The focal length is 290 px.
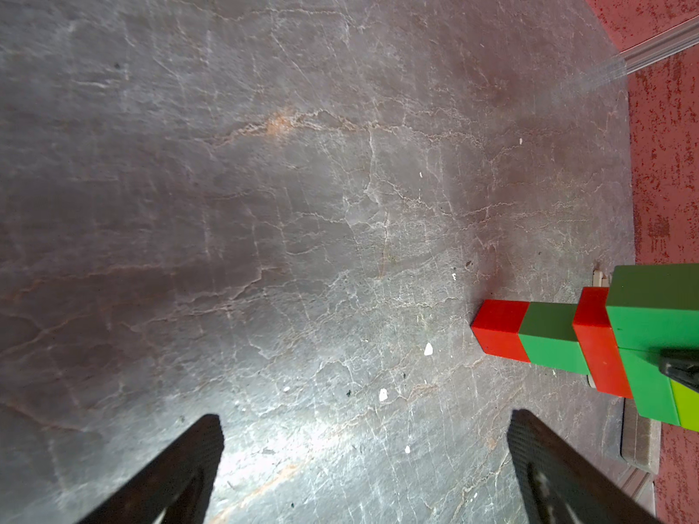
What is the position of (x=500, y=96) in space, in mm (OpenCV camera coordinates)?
(154, -157, 288)

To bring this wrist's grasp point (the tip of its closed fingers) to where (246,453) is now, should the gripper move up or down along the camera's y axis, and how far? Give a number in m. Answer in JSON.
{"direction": "down", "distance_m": 0.034}

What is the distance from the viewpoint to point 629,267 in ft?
0.516

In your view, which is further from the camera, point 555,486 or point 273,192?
point 273,192

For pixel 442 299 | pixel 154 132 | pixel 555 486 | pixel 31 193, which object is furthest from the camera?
pixel 442 299

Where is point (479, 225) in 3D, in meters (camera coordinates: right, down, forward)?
(0.117, -0.031, 0.257)

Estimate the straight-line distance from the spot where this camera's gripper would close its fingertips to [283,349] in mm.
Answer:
71

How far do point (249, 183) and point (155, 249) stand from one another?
1.93 inches

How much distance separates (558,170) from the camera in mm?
360

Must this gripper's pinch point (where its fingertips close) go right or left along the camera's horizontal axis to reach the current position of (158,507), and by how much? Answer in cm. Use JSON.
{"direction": "left", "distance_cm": 4.9}

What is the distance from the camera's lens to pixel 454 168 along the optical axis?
24.0cm

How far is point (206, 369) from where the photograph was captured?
13.5cm

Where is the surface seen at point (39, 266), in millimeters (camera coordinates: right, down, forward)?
(-106, 1, 108)

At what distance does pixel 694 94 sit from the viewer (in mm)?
518

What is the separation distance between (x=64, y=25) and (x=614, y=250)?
0.668m

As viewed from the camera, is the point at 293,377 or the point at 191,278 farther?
the point at 293,377

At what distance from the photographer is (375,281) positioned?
18.9 cm

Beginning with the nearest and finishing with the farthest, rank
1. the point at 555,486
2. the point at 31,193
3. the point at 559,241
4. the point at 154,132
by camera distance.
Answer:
the point at 555,486 → the point at 31,193 → the point at 154,132 → the point at 559,241

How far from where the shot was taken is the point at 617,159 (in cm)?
51.2

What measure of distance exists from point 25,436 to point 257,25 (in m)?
0.185

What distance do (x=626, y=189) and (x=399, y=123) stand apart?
1.937 ft

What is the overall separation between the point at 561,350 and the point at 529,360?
0.100 feet

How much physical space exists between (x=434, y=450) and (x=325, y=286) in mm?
145

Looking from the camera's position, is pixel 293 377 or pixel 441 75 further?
pixel 441 75

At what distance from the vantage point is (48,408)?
10.8cm

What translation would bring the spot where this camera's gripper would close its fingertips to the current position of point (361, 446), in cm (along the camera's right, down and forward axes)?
(0.2, 5.4, 8.2)

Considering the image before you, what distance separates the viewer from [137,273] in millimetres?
123
